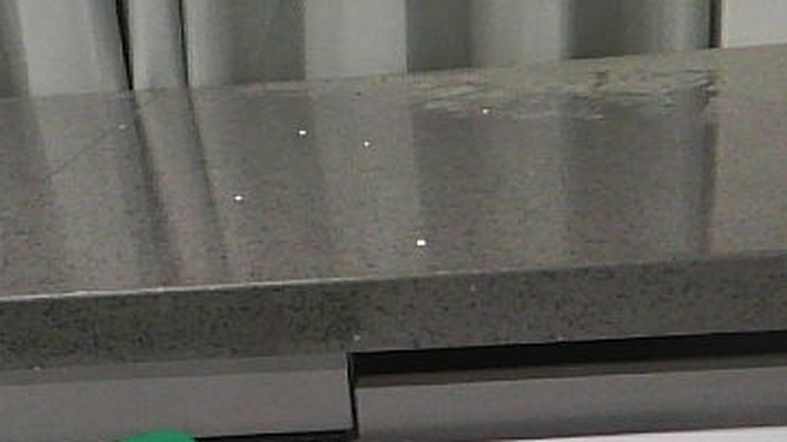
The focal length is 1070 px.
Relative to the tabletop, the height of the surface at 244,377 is 4 centimeters.
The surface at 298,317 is 8 centimeters above the tabletop.
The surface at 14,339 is 8 centimeters above the tabletop.
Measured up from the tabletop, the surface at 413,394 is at 3 centimeters.
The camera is 28 centimeters above the tabletop.
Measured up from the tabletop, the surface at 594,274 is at 9 centimeters.
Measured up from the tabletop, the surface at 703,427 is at 0 centimeters.
